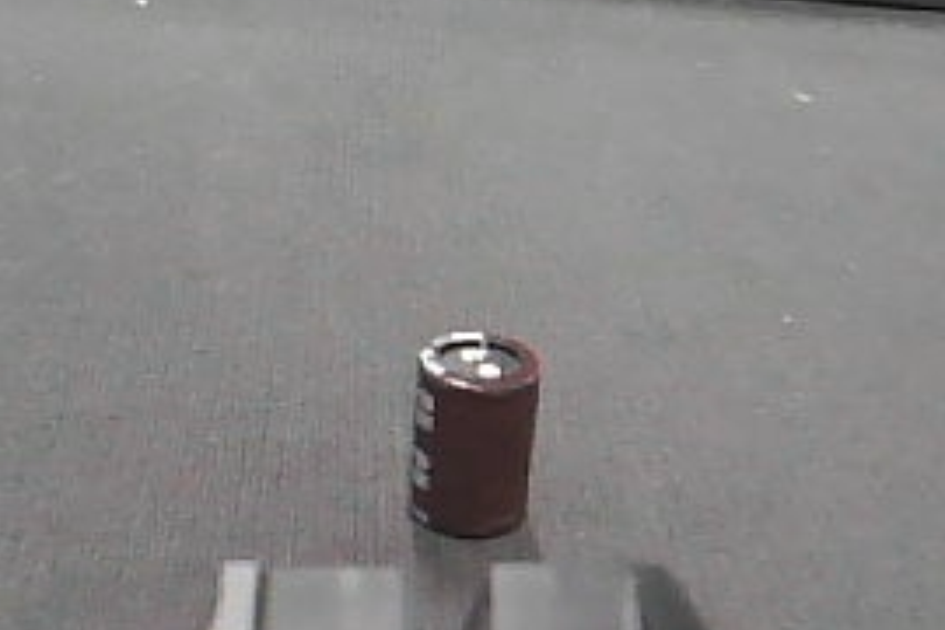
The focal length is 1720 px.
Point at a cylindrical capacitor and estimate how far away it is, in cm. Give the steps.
Position in the image: (477, 439)
Edges: (471, 538), (480, 335)
Apparent span = √((480 − 471)² + (538 − 335)²) = 203 px
Actual span ≈ 4.9 cm
Depth = focal length × actual span / apparent span = 1720 × 4.9 / 203 = 41.5 cm
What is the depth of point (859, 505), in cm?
44.6
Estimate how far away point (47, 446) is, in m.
0.435
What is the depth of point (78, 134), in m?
0.640
